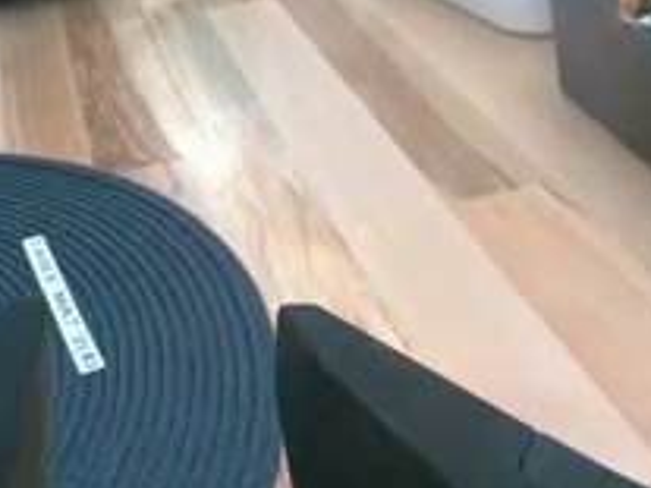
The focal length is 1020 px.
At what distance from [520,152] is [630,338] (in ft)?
0.399

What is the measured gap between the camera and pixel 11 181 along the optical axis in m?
0.466

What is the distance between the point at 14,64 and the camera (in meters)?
0.594

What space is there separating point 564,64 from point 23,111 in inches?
10.61

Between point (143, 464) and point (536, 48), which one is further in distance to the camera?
point (536, 48)

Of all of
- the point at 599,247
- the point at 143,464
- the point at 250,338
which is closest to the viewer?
the point at 143,464

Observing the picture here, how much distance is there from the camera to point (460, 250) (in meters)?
0.399

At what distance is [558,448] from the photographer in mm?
80

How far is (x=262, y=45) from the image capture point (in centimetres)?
57.7

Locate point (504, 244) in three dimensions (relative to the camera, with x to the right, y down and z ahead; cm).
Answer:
(6.2, -0.1, 39.9)

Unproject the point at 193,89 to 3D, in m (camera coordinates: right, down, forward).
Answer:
(-0.070, -0.081, 0.538)

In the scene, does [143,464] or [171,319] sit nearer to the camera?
[143,464]

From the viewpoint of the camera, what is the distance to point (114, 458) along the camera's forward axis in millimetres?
314

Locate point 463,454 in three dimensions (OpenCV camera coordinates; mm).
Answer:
(9, 14, 76)

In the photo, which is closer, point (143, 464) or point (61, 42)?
point (143, 464)

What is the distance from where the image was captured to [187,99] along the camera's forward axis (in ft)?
1.730

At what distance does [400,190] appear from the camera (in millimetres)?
436

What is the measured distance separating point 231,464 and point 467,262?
0.126m

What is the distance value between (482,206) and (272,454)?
0.502ft

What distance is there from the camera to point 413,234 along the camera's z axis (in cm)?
40.9

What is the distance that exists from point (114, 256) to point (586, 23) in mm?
216

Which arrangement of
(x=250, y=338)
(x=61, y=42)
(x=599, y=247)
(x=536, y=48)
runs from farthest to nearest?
(x=61, y=42), (x=536, y=48), (x=599, y=247), (x=250, y=338)

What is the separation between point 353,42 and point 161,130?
129 millimetres
